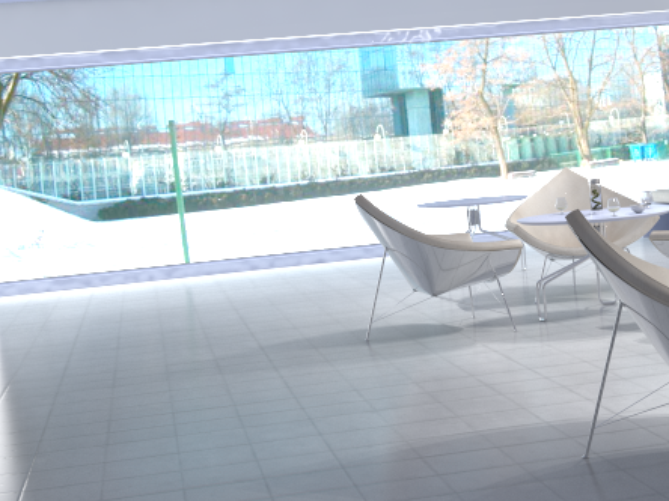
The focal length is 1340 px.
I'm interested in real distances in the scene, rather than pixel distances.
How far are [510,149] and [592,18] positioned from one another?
2.05 meters

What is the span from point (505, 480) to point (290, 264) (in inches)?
315

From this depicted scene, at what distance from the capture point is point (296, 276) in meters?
10.9

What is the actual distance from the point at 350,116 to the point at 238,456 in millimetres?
9157

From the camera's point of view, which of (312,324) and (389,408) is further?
(312,324)

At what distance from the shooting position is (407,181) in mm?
13594

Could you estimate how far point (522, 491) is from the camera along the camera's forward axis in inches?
148

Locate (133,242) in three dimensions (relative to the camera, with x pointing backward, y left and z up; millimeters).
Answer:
(-13237, 1967, 79)

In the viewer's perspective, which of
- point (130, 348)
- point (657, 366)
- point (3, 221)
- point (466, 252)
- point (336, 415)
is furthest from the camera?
point (3, 221)

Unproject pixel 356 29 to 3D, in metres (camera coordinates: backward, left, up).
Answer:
(-11.63, -0.19, 1.94)

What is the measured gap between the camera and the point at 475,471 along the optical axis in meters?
4.04

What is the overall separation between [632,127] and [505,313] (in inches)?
301

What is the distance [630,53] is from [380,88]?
2.71 metres

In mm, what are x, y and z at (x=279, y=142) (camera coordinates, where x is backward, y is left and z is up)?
(-13383, 548, 1088)

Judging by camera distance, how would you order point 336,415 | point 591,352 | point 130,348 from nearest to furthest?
point 336,415, point 591,352, point 130,348

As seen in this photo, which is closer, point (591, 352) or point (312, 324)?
point (591, 352)

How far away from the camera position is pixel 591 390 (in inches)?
200

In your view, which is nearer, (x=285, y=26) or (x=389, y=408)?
(x=389, y=408)

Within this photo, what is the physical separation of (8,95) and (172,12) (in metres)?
2.42

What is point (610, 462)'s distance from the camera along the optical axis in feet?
13.1

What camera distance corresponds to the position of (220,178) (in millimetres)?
13316

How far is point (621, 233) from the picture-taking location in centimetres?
802

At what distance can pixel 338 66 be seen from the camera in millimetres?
13419
